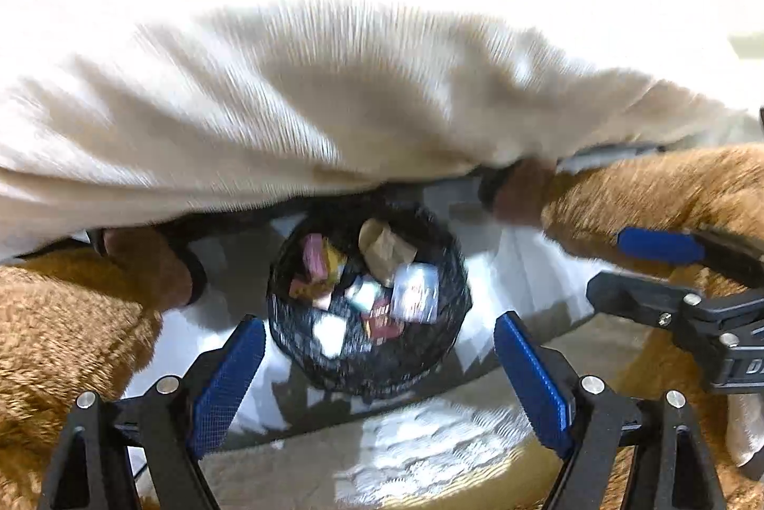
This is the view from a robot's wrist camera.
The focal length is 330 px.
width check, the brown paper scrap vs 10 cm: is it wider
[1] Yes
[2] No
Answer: [2]
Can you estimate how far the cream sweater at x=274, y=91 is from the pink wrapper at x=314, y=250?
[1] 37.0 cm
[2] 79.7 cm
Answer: [1]
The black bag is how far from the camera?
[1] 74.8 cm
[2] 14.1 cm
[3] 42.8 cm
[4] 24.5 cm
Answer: [3]
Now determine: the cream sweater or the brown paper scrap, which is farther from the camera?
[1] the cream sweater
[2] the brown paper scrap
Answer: [2]
